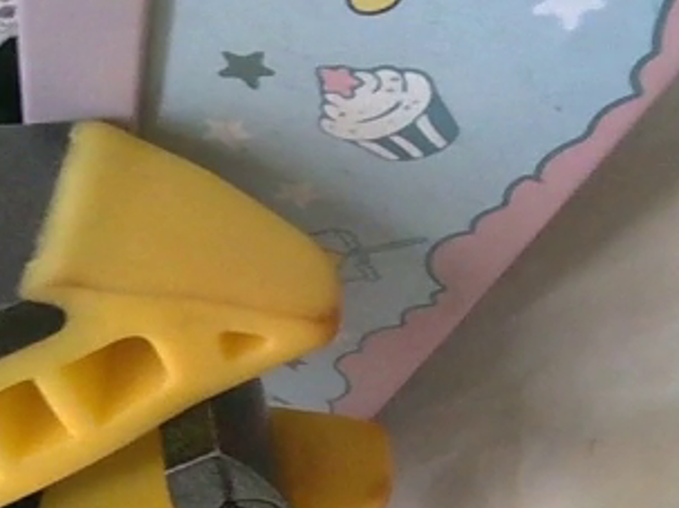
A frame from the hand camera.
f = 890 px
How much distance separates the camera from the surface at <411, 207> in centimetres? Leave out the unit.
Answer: 11.7
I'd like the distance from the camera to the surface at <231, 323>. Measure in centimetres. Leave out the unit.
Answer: 9.5
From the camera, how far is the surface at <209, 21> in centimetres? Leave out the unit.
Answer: 10.1
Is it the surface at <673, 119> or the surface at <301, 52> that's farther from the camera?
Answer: surface at <673, 119>
